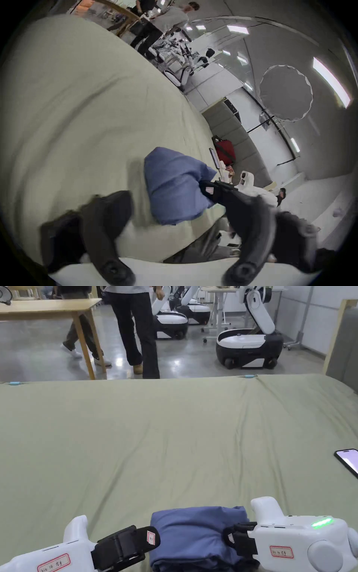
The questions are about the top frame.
the spot at 119,85 depth estimate (centimetres):
24.0
closer: the spot at 256,132 or the spot at 180,235:
spot at 180,235
larger camera distance the spot at 229,110 or the spot at 133,89:
spot at 229,110
deeper object, the spot at 250,84 vs the spot at 165,73:
spot at 250,84
